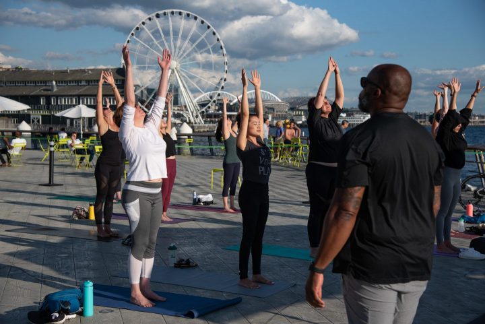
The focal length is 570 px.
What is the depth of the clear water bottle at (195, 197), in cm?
1217.2
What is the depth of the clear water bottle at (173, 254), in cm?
665.6
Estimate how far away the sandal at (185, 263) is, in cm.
651.2
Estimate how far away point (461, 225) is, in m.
9.16
